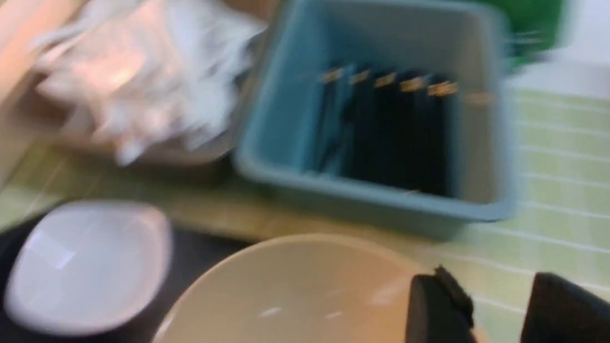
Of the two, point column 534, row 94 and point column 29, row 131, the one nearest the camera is point column 29, row 131.
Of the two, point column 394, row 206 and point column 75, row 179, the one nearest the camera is point column 394, row 206.
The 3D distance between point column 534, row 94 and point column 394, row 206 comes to 27.1 cm.
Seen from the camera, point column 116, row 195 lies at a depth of 48.3 cm.
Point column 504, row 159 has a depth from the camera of 39.7 cm.
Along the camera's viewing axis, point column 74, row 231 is 44.6 cm out.
